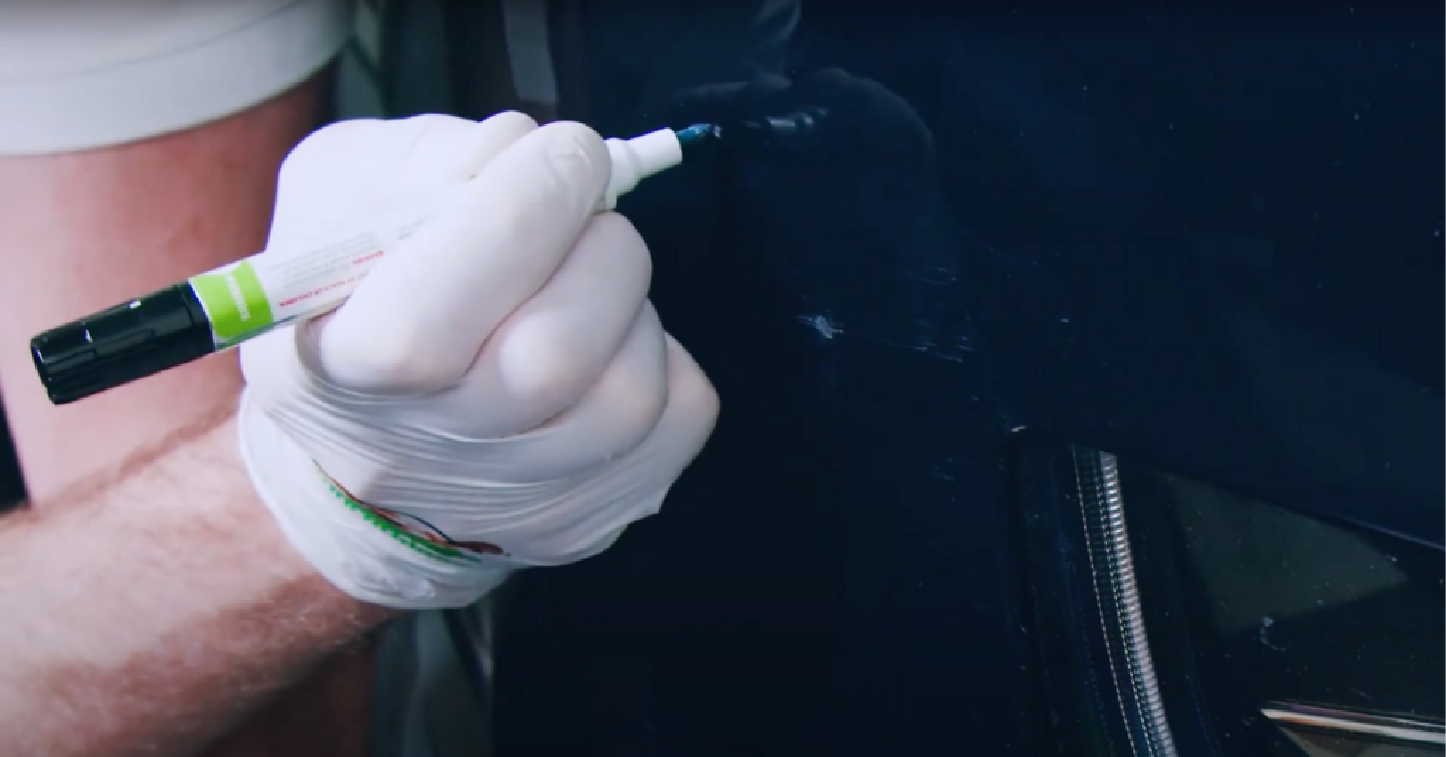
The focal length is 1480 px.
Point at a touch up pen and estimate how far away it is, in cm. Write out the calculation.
Pixel: (267, 287)
Endpoints: (43, 373), (713, 130)
Size in the image = sqrt((713 - 43)^2 + (373 - 130)^2) = 713 px
True size: about 14.7 cm
Depth = focal length * true size / size in the image = 1480 * 14.7 / 713 = 30.5 cm
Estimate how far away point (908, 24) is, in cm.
29.6
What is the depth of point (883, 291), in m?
0.325
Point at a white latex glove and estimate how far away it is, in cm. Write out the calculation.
Pixel: (466, 365)
Endpoints: (435, 603), (504, 113)
Size in the image = sqrt((504 - 435)^2 + (603 - 113)^2) = 495 px
True size: about 11.4 cm
Depth = focal length * true size / size in the image = 1480 * 11.4 / 495 = 34.1 cm
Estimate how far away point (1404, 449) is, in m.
0.261
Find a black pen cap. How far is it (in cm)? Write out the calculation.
Pixel: (122, 343)
Endpoints: (40, 372), (204, 315)
Size in the image = sqrt((204 - 40)^2 + (372 - 315)^2) = 174 px
True size: about 3.6 cm
Depth = focal length * true size / size in the image = 1480 * 3.6 / 174 = 30.6 cm
